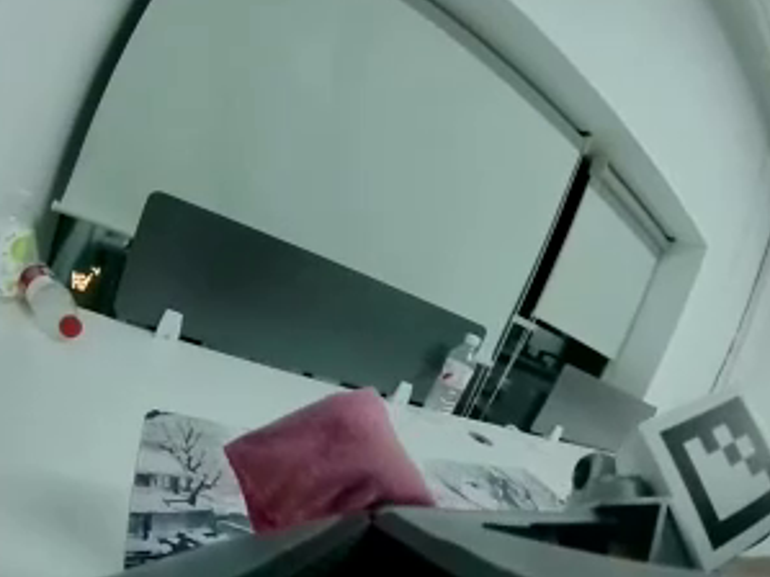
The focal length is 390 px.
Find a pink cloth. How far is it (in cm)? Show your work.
Location: (325, 459)
Edges: (246, 500), (400, 443)
Span in the image = sqrt((400 - 246)^2 + (500 - 443)^2) = 164 px
Actual span ≈ 7.9 cm
Depth = focal length * actual span / span in the image = 390 * 7.9 / 164 = 18.8 cm
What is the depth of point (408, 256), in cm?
103.3
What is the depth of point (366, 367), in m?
0.862
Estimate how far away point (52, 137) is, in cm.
59.9
